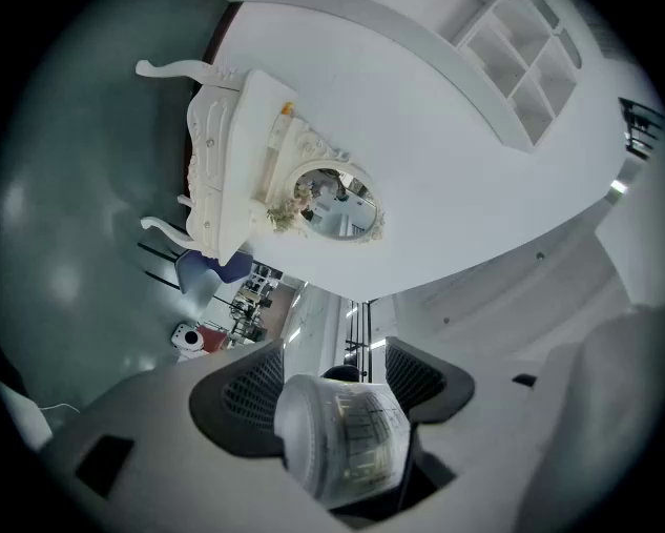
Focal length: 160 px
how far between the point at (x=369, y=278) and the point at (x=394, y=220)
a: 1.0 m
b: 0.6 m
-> b: 0.6 m
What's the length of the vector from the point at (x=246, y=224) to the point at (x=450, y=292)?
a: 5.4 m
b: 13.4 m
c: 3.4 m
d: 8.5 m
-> a: 5.4 m
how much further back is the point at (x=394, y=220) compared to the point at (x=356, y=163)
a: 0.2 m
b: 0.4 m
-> a: 0.2 m
